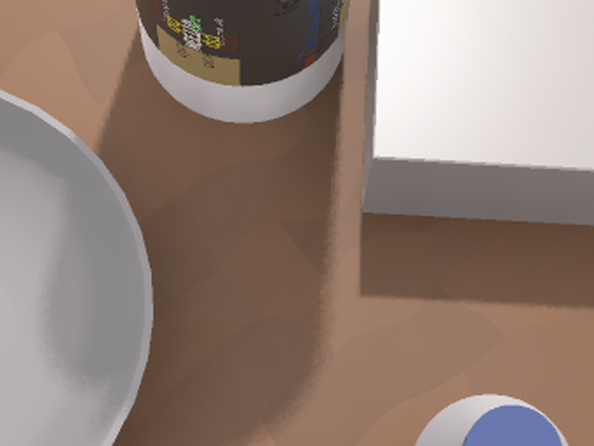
How much is the distance from pixel (490,429) to pixel (131,60)?
a: 50.8 centimetres
b: 95.9 centimetres
c: 26.9 centimetres
d: 180.9 centimetres
=> c
Would you say pixel (446,173) lies more than 30 centimetres from where the camera is?
a: Yes
b: No
=> a
Depth of pixel (68,49) from the viewer?
a: 68.6 centimetres
b: 39.2 centimetres
=> a
